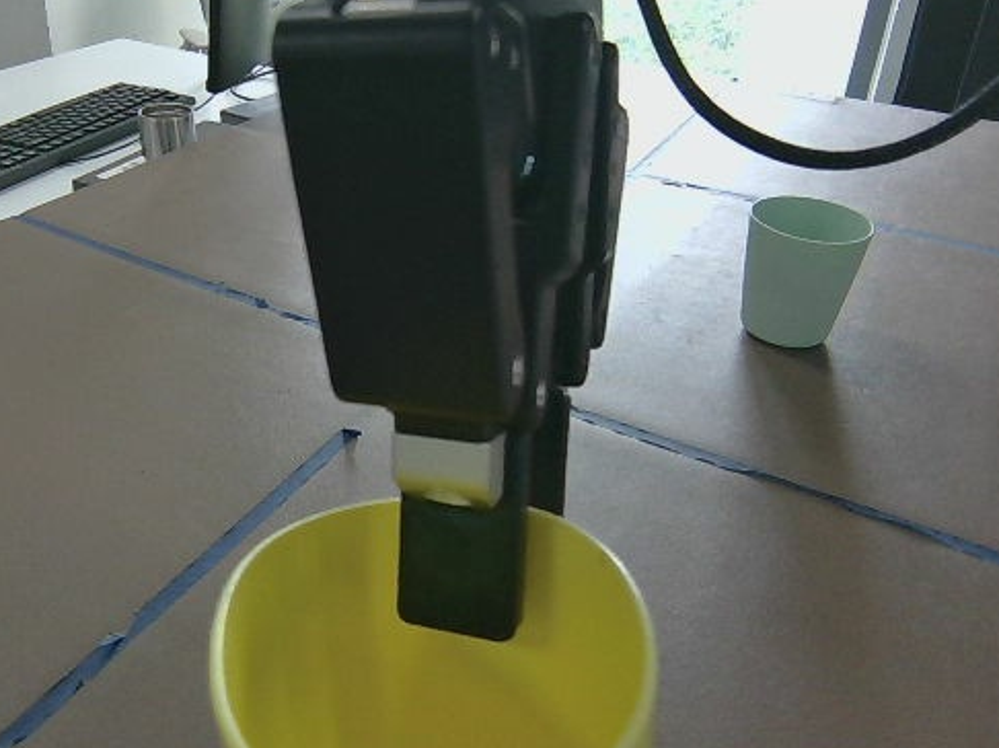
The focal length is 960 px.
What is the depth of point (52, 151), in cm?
117.6
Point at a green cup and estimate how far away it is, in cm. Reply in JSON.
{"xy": [808, 243], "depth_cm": 59.0}
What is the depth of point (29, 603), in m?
0.433
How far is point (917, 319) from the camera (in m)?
0.672
